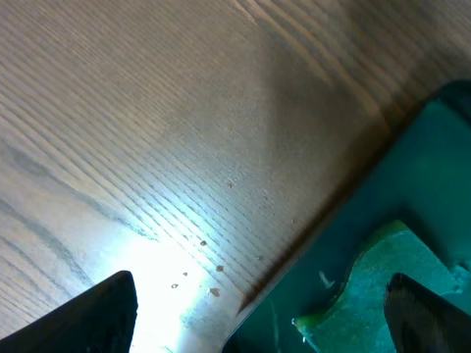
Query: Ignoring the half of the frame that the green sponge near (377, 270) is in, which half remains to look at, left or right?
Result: Left
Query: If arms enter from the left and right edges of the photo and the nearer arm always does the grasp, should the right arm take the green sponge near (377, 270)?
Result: Yes
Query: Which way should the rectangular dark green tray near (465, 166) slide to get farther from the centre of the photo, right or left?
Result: Right
